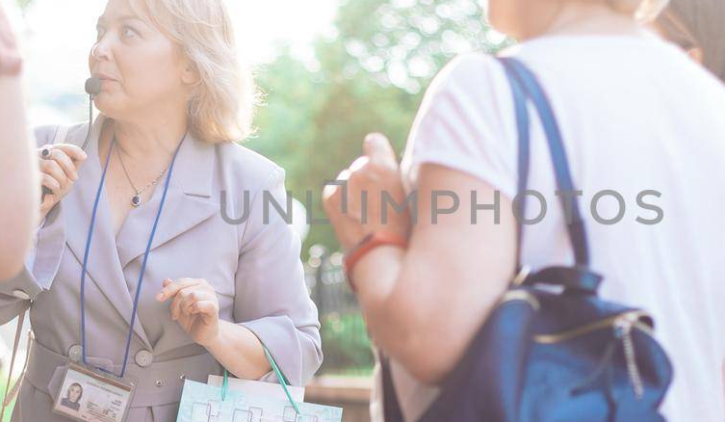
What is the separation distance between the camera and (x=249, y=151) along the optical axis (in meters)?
4.05

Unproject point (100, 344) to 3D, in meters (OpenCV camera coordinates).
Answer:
(-0.59, 0.30, 3.67)

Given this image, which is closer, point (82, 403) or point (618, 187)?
point (618, 187)

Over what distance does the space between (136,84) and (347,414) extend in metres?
9.78

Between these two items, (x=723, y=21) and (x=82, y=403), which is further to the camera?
(x=82, y=403)

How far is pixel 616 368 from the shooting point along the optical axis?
1.90 metres

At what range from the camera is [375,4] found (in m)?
35.2

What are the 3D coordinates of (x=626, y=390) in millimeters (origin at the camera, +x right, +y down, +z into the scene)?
(313, 213, 1890)

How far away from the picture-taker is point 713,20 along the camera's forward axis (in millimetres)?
2897

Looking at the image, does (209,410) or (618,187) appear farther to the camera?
(209,410)

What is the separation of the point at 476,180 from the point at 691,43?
1094 mm

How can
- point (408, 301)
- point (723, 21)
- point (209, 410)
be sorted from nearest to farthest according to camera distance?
point (408, 301) → point (723, 21) → point (209, 410)

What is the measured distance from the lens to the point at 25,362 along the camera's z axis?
3841 mm

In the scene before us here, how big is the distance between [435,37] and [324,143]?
5367 millimetres

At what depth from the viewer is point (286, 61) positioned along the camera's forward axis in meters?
32.5

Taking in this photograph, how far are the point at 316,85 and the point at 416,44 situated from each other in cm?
389

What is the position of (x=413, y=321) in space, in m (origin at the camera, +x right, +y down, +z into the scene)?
(0.06, 0.13, 1.93)

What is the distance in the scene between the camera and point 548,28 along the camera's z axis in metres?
2.14

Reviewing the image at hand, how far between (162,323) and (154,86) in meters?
0.57

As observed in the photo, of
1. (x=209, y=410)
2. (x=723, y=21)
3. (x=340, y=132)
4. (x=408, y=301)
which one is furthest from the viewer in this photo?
(x=340, y=132)

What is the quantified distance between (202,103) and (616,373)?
217 centimetres

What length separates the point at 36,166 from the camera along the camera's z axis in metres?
1.98

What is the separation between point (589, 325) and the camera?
1.90 metres
